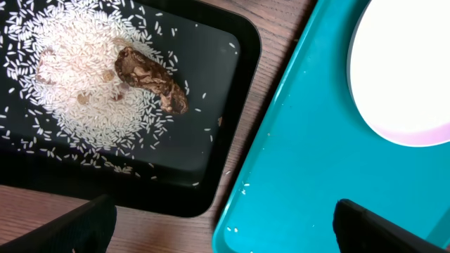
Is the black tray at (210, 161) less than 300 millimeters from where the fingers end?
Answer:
yes
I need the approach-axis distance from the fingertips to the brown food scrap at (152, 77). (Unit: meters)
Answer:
0.118
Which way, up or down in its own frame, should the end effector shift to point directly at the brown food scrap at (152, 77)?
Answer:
up
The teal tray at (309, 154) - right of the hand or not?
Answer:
yes
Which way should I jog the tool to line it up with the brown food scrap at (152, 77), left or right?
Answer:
left
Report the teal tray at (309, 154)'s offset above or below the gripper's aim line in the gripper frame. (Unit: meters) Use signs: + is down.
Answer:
0.067
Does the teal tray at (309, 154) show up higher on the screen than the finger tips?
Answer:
yes
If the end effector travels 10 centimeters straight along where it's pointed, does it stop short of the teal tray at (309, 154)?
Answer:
yes
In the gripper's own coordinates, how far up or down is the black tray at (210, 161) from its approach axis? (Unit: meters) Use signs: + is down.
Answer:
0.068
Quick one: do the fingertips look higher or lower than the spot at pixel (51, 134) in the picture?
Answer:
lower
